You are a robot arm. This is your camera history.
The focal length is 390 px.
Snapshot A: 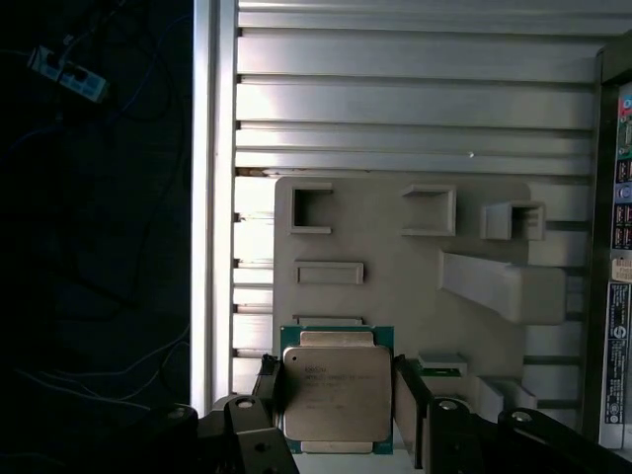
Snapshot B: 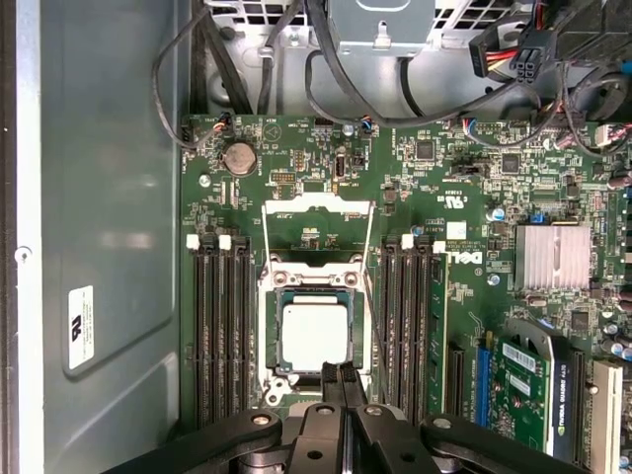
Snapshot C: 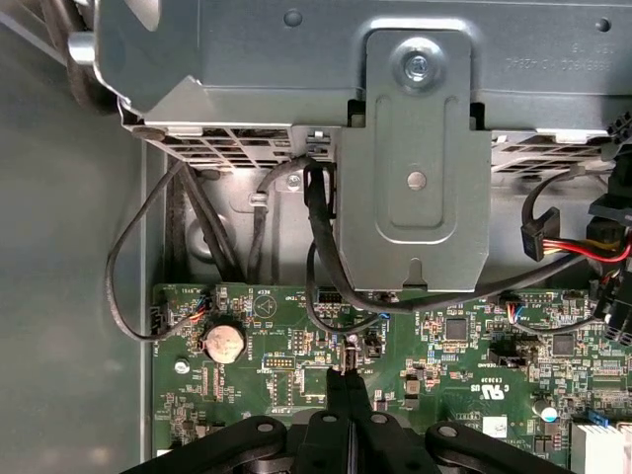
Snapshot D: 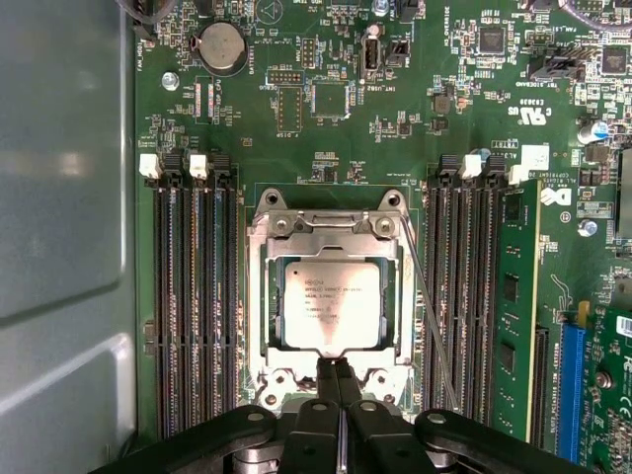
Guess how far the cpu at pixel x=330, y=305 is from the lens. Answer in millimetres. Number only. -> 177
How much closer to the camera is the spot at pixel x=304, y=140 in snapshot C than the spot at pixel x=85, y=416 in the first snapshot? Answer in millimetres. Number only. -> 1063
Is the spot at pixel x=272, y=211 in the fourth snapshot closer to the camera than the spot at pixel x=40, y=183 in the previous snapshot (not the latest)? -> No.
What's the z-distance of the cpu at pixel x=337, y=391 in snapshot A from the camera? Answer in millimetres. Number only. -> 144
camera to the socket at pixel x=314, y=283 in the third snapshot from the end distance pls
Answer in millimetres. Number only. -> 262
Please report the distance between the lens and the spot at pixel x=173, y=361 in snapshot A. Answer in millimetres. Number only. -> 1189
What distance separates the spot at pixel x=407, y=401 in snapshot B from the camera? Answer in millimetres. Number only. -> 268
